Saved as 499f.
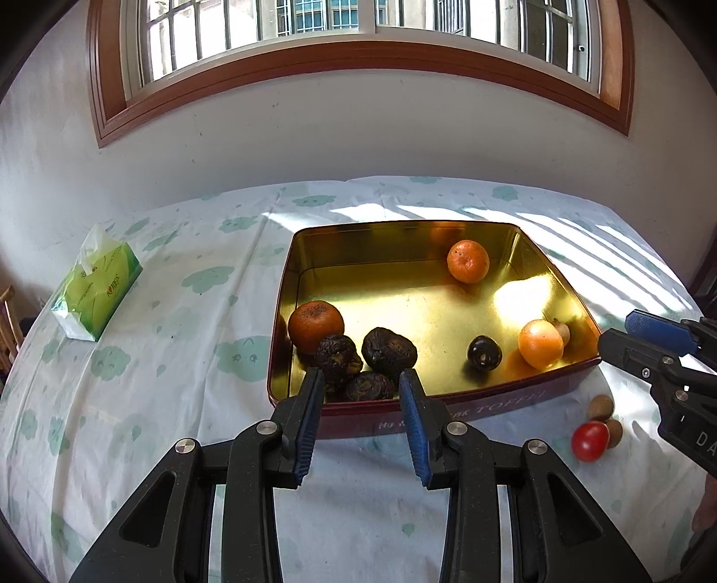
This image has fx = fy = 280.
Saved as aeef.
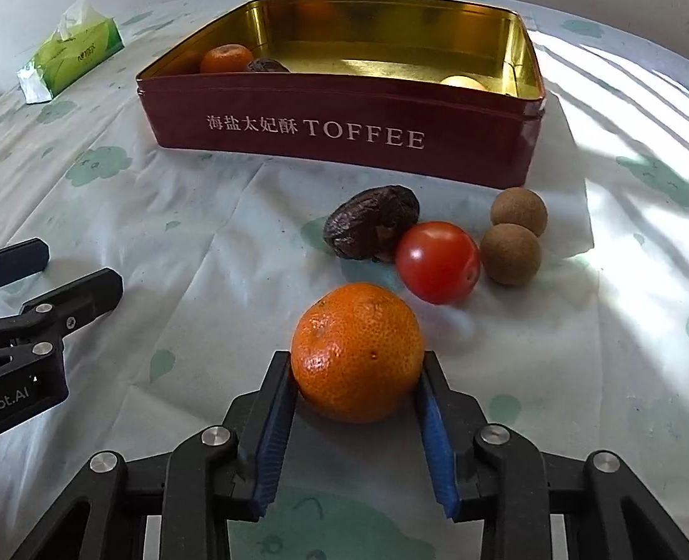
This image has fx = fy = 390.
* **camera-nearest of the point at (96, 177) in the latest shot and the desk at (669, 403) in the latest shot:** the desk at (669, 403) in the latest shot
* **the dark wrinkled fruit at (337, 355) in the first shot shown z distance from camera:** 169 millimeters
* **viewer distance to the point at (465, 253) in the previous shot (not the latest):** 250 millimeters
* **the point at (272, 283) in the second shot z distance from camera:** 155 millimeters
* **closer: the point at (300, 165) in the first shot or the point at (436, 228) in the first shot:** the point at (436, 228) in the first shot
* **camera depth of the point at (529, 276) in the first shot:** 250 millimeters
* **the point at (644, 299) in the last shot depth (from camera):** 135 millimeters
